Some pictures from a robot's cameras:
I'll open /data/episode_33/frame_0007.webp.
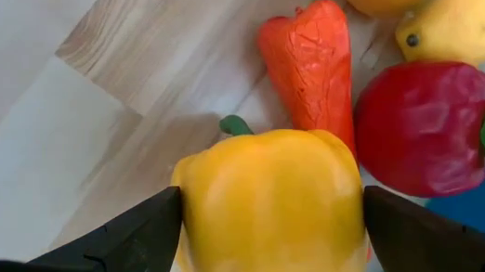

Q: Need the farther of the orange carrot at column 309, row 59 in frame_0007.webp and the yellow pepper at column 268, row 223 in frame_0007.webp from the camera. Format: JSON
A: {"value": "orange carrot"}
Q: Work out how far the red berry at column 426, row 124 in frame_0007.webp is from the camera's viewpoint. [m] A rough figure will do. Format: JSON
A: {"value_m": 0.12}
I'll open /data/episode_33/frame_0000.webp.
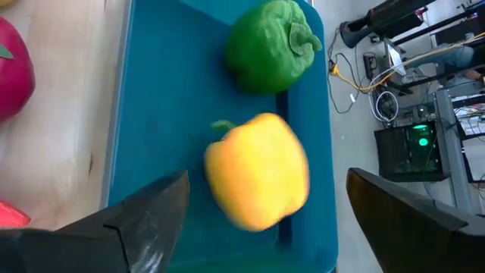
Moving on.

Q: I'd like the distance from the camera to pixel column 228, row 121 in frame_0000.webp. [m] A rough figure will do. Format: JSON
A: {"value_m": 0.25}
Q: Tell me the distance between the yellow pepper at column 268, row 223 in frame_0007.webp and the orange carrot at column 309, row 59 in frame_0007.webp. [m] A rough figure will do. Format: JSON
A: {"value_m": 0.07}
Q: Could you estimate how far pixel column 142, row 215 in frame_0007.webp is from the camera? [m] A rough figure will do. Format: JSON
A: {"value_m": 0.08}
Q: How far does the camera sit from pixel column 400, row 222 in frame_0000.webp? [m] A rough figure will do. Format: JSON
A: {"value_m": 0.07}
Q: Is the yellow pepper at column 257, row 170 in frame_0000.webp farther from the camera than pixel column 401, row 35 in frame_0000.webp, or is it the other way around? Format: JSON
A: {"value": "pixel column 401, row 35 in frame_0000.webp"}
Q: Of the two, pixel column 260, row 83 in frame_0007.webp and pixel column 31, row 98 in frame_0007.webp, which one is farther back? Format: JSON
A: {"value": "pixel column 260, row 83 in frame_0007.webp"}
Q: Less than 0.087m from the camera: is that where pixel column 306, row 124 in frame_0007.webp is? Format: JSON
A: {"value": false}
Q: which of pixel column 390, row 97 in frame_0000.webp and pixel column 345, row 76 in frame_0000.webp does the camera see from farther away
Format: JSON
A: {"value": "pixel column 390, row 97 in frame_0000.webp"}
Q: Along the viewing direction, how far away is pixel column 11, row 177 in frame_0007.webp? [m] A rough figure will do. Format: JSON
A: {"value_m": 0.12}
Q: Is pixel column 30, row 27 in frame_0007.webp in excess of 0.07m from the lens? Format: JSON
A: {"value": true}
